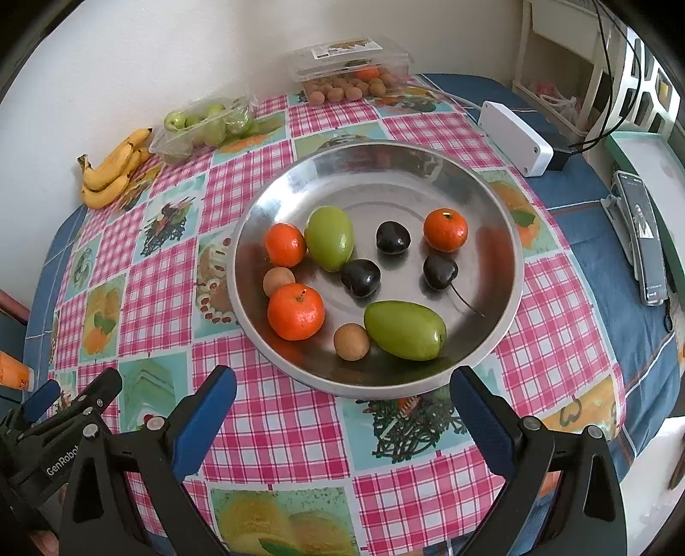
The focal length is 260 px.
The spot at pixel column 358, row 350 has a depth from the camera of 16.6cm.
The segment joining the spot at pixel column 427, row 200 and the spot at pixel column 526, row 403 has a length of 19.3cm.
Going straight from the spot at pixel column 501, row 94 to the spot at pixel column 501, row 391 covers 51.1cm.
